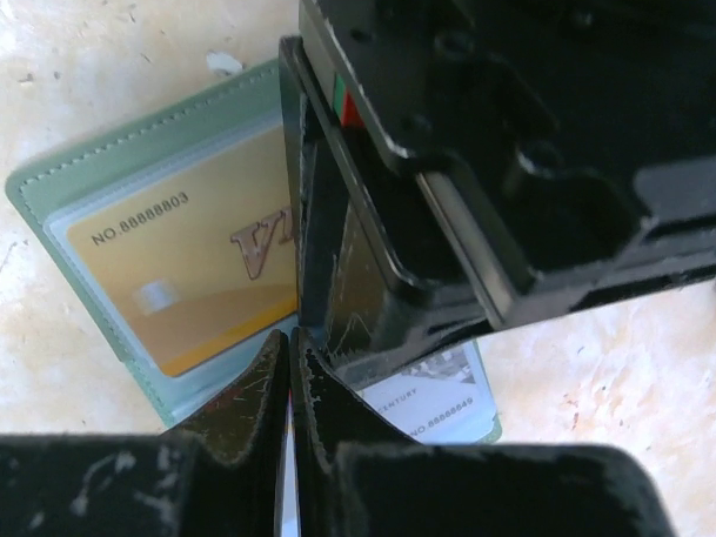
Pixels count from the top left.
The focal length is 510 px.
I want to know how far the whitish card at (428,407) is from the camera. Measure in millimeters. Approximately 176 millimeters.
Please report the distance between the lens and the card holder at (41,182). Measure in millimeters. Approximately 115 millimeters.
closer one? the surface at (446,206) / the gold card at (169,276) The surface at (446,206).
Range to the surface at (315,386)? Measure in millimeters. Approximately 98 millimeters.
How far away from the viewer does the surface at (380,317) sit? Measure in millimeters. Approximately 73 millimeters.
